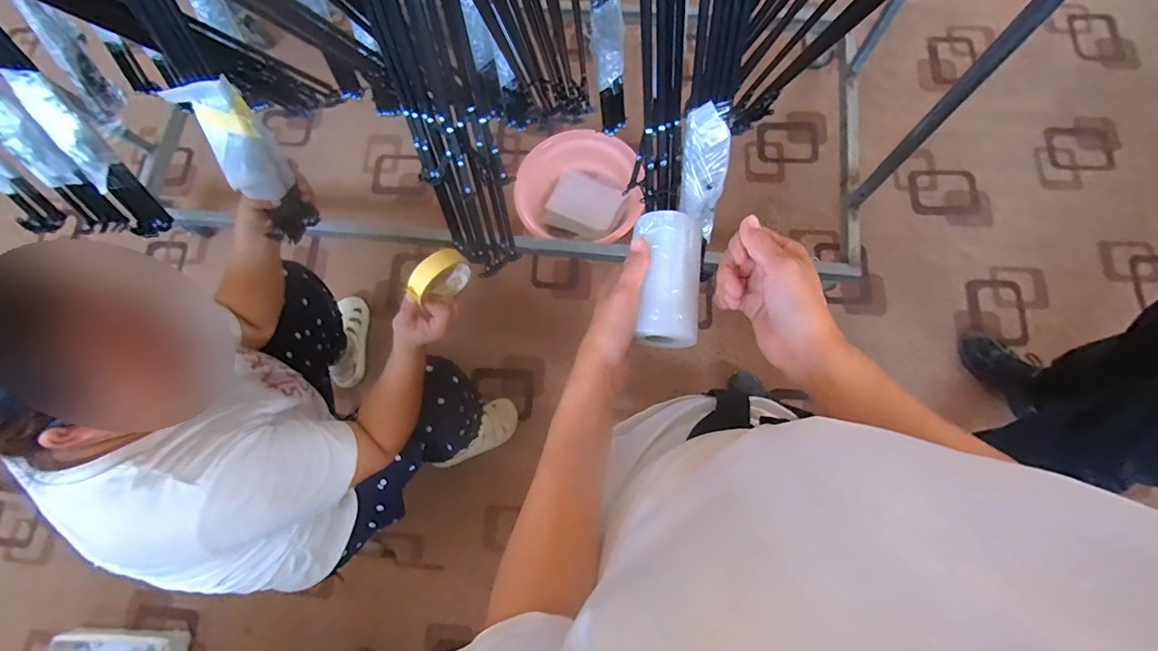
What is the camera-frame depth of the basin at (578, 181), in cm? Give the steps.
Edges: (513, 193), (641, 194)
Physical span across the line of sight ~ 38.0 cm
Apparent span = sqrt((641 - 513)**2 + (194 - 193)**2) = 128 px
Focal length ~ 490 px
Depth = focal length * physical span / apparent span = 490 * 38.0 / 128 = 145.5 cm
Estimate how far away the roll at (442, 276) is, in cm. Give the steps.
Edges: (462, 254), (414, 302)
Physical span across the line of sight ~ 9.4 cm
Apparent span = sqrt((462 - 414)**2 + (302 - 254)**2) = 68 px
Depth = focal length * physical span / apparent span = 490 * 9.4 / 68 = 67.7 cm
